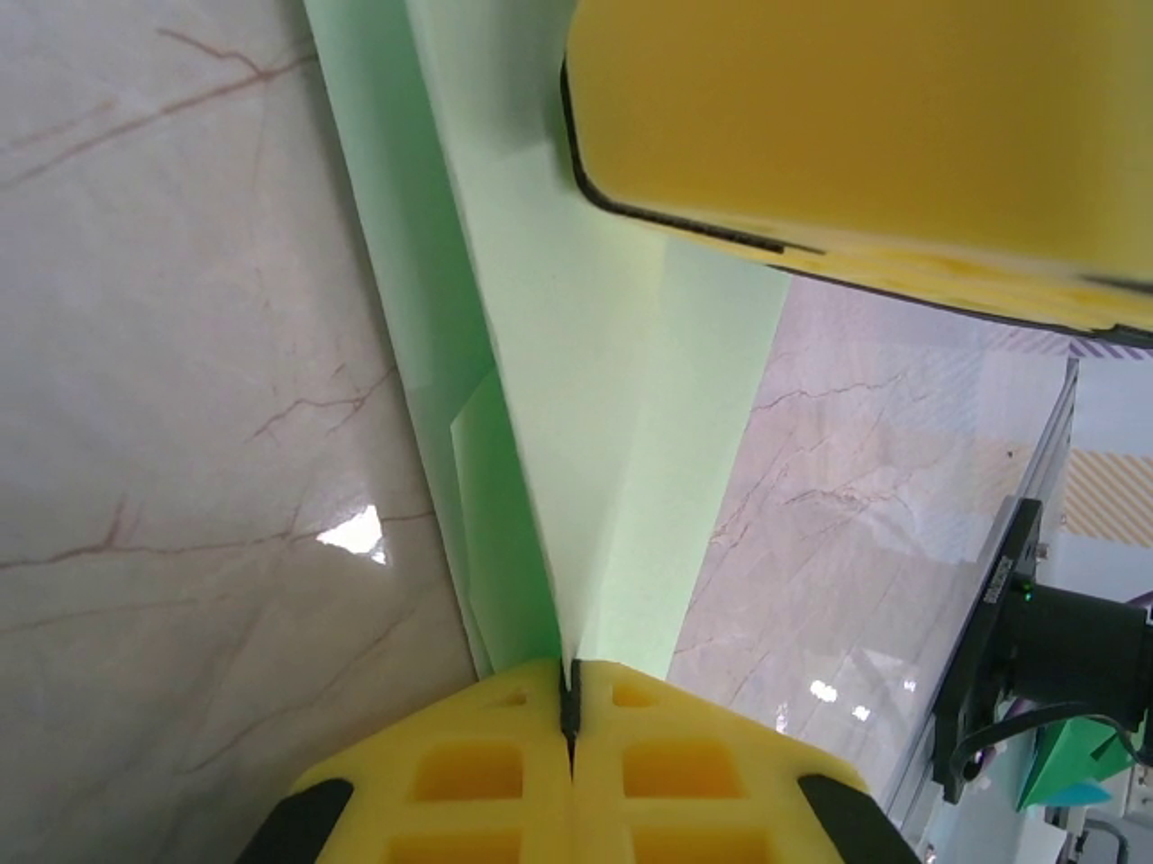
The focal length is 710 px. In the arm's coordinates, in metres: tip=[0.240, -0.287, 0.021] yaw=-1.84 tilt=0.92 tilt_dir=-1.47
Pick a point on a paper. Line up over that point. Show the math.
Paper: at (622, 337)
Where the gripper would land: (539, 687)
Gap right in the picture ≈ 0.014 m
Gap up in the picture ≈ 0.047 m
Picture right, in the arm's axes = (cos(yaw), sin(yaw)) = (cos(-1.84), sin(-1.84)) = (-0.266, -0.964)
Picture up, in the arm's axes = (-sin(yaw), cos(yaw)) = (0.964, -0.266)
Move = gap right * picture right + gap up * picture up = 0.014 * (-0.266, -0.964) + 0.047 * (0.964, -0.266) = (0.042, -0.026) m
New position = tip + move = (0.240, -0.287) + (0.042, -0.026) = (0.282, -0.313) m
Length of the move = sqrt(0.042^2 + (-0.026)^2) = 0.049 m
Lined up to begin with (within 0.02 m)? 0.049 >= 0.02, so no
